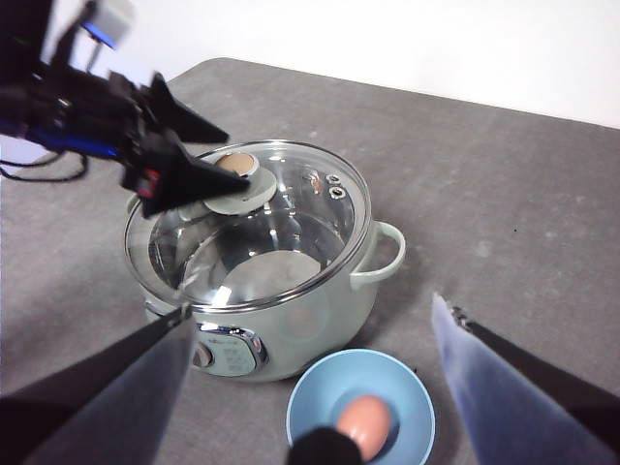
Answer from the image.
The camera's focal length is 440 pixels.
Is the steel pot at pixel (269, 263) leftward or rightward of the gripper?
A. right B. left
B. left
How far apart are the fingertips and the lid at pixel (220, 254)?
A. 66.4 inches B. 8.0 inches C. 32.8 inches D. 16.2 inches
D. 16.2 inches
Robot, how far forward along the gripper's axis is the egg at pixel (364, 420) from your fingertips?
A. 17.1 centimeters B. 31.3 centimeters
A. 17.1 centimeters
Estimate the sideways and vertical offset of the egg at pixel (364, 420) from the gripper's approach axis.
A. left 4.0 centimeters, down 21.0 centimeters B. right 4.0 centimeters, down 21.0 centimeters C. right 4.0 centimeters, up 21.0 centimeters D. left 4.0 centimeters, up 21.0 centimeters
B. right 4.0 centimeters, down 21.0 centimeters
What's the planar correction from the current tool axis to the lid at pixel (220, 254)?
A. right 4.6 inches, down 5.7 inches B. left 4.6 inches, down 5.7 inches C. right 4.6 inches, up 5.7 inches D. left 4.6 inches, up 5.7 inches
B. left 4.6 inches, down 5.7 inches
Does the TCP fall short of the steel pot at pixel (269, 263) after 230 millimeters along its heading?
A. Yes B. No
A. Yes
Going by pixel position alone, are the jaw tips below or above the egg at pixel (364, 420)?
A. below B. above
B. above
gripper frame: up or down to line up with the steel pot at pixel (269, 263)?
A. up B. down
B. down
